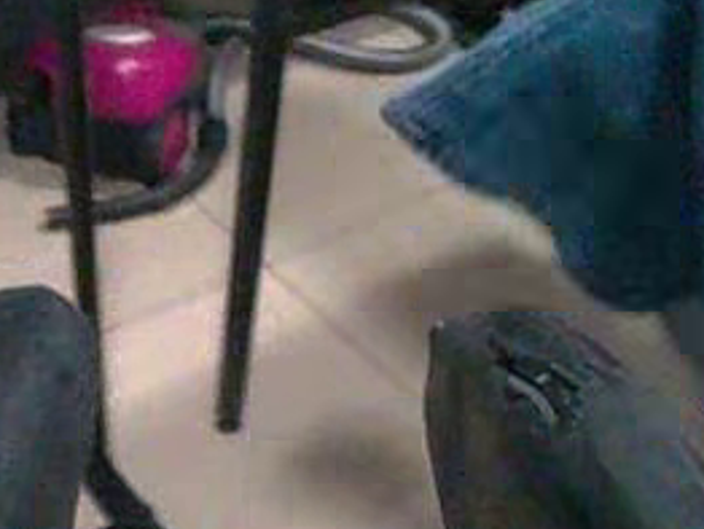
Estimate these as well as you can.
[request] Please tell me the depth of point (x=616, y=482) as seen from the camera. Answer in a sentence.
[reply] Seen from the camera, point (x=616, y=482) lies at a depth of 7.1 cm.
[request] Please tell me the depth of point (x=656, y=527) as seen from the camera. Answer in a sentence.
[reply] Seen from the camera, point (x=656, y=527) lies at a depth of 6.8 cm.
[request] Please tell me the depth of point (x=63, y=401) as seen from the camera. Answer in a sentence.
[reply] Seen from the camera, point (x=63, y=401) lies at a depth of 7.9 cm.
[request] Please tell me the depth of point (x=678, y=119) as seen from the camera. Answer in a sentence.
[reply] Seen from the camera, point (x=678, y=119) lies at a depth of 38.8 cm.
